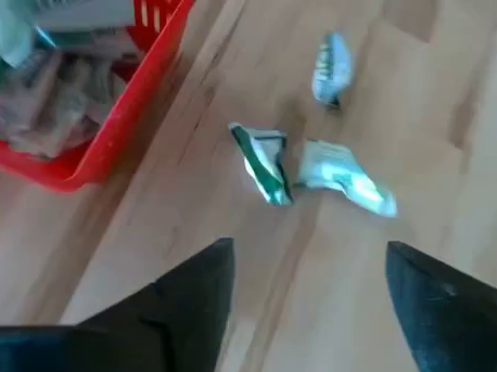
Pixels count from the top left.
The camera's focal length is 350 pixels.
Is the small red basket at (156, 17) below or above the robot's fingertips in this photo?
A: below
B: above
B
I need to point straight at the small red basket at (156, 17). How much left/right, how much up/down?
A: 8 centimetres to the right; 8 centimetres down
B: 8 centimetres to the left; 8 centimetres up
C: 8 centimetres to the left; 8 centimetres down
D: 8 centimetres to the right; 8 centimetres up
B
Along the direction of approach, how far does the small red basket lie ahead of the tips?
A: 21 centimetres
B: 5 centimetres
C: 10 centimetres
C
